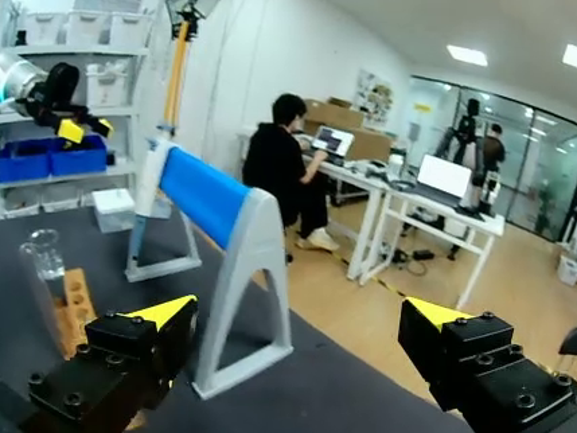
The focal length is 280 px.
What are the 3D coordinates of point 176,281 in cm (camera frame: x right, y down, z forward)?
(-22.1, 13.0, 52.2)

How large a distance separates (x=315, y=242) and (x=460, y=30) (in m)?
3.328

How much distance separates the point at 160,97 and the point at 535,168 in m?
5.887

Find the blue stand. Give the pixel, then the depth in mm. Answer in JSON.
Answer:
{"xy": [203, 194], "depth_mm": 319}

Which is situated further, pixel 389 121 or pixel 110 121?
pixel 389 121

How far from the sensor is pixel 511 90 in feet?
12.183

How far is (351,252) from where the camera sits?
2452 millimetres

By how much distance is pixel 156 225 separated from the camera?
27.82 inches

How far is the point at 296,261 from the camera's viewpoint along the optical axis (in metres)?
2.177

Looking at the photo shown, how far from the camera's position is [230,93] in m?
2.633

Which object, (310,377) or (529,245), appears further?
(529,245)

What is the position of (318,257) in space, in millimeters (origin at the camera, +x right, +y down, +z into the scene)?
(237, 332, 2273)

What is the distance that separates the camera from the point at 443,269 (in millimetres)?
2334

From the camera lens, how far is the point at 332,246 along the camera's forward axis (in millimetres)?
2294

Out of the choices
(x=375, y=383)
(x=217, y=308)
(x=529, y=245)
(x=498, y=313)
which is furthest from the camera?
(x=529, y=245)

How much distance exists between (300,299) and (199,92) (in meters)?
2.011

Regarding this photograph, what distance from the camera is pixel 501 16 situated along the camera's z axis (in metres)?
1.773

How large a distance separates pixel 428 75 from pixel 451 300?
496.0 cm

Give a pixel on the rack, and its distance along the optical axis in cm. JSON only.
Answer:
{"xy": [74, 297], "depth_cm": 30.0}
